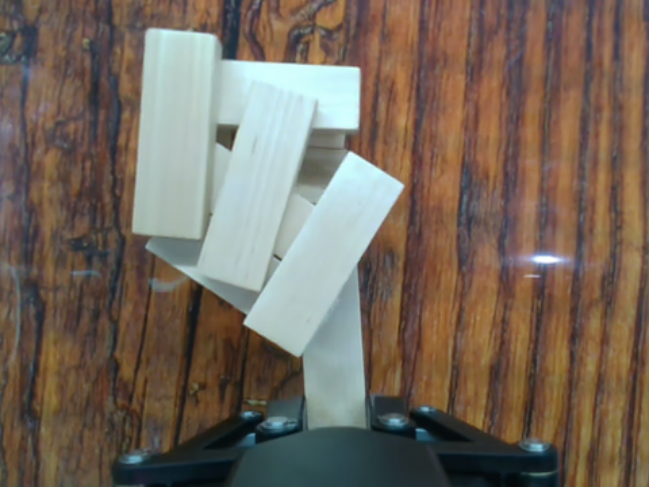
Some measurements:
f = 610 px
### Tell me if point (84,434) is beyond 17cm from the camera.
yes

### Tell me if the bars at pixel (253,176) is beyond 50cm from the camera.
no

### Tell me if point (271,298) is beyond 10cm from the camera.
yes

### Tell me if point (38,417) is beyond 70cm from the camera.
no

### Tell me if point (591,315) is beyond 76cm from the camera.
no

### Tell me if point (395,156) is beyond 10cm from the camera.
yes

